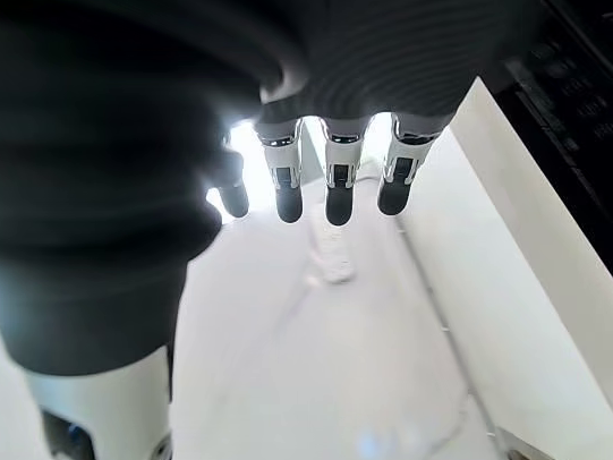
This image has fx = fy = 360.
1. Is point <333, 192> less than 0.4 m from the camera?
Yes.
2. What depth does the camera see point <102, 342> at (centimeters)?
It's 5.7 cm away.
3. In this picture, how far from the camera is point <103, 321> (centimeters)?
I'd say 5.6 cm.
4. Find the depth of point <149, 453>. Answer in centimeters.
Around 7.1 cm.
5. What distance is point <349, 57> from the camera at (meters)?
About 0.079 m.
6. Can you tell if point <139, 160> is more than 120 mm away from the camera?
No.
